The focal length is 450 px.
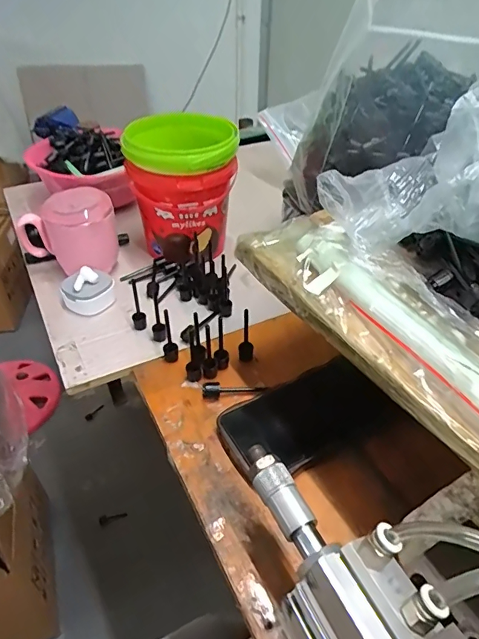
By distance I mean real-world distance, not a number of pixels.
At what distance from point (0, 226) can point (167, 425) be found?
1293mm

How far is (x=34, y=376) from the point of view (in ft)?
4.353

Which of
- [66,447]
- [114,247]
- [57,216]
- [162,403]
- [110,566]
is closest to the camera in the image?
[162,403]

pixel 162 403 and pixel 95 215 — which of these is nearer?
pixel 162 403

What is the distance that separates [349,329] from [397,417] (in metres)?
0.125

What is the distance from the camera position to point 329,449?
36.9 centimetres

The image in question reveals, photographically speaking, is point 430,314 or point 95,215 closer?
point 430,314

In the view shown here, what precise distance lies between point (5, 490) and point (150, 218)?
1.410ft

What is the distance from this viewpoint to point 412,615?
0.203 meters

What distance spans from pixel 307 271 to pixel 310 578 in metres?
0.199

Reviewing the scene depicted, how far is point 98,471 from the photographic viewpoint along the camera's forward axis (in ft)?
3.750

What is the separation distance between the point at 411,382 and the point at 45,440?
1.175m

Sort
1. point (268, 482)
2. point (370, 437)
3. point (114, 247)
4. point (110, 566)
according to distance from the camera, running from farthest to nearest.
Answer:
point (110, 566), point (114, 247), point (370, 437), point (268, 482)

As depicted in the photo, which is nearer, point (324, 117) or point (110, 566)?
point (324, 117)

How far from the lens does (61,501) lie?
42.84 inches

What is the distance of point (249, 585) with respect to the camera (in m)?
0.303

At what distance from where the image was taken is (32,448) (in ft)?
3.907

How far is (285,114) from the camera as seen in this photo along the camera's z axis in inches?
28.89

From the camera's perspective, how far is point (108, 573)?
94.8 centimetres

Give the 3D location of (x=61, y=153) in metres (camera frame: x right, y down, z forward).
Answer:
(-0.265, -0.247, 0.670)

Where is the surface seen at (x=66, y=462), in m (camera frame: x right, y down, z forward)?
(-0.450, 0.370, 1.168)

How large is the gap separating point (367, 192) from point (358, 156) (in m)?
0.145

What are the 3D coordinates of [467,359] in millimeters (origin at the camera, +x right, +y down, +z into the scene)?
(128, 23, 252)
